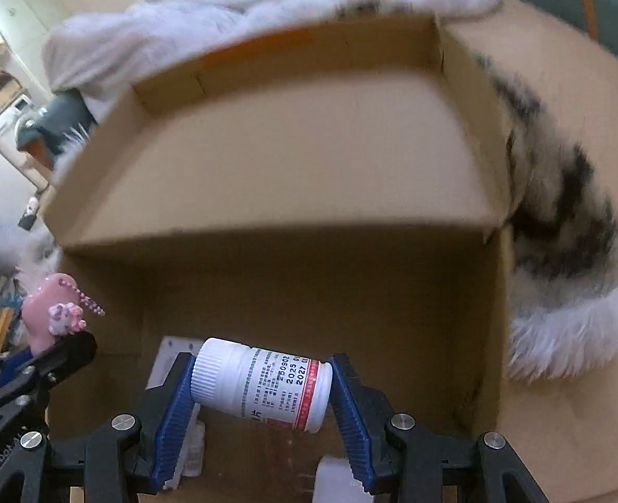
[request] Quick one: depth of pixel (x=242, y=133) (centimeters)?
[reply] About 20.2 centimeters from the camera.
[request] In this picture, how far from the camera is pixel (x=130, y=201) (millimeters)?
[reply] It's 190 millimeters away.
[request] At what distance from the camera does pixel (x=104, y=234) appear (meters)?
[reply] It's roughly 0.177 meters from the lens.
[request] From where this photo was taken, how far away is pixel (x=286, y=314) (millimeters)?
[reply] I'd say 235 millimeters.
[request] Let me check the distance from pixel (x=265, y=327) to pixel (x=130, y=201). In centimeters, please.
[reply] It comes to 13.5 centimeters.
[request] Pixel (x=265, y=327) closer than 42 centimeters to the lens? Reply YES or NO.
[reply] YES
